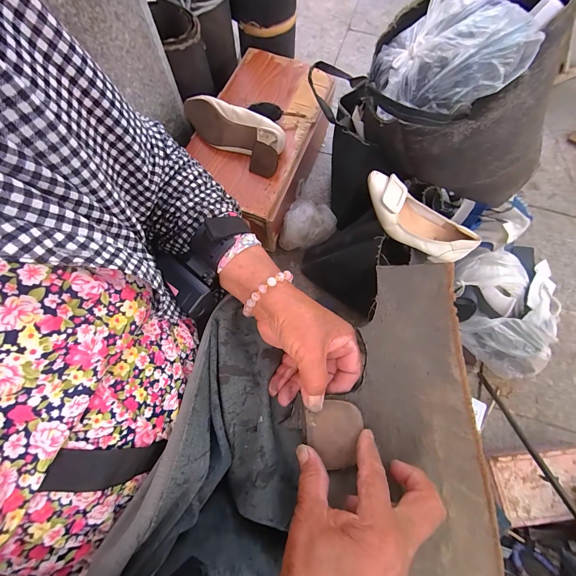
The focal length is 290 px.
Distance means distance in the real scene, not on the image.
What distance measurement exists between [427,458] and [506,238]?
55.0 centimetres

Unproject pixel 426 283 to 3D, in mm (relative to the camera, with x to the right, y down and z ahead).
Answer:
(125, -4, 263)

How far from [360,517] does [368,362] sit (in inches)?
4.55

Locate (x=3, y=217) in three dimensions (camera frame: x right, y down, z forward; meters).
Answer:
(-0.135, -0.034, 0.137)

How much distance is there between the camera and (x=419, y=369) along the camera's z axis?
0.263 metres

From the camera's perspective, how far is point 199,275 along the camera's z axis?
10.95 inches

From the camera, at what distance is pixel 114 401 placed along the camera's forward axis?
0.663 ft

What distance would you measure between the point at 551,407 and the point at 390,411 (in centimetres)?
63.6

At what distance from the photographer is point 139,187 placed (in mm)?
249

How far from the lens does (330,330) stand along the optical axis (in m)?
0.255

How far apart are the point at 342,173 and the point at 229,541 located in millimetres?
658

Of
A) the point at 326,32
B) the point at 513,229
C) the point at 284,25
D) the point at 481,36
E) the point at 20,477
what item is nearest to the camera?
the point at 20,477

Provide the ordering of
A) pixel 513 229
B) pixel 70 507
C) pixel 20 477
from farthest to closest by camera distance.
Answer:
pixel 513 229, pixel 70 507, pixel 20 477

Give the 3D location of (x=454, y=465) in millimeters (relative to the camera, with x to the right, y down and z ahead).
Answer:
(141, 150, 244)

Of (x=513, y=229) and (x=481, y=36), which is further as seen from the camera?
(x=513, y=229)

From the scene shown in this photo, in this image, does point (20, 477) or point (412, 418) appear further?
point (412, 418)

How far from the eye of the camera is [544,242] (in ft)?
2.465

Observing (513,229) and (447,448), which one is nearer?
(447,448)

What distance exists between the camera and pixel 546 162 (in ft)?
2.634

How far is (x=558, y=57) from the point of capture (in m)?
0.393

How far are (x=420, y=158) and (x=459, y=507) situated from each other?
484 mm

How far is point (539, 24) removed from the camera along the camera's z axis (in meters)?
0.388

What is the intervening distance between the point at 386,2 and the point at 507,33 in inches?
44.24
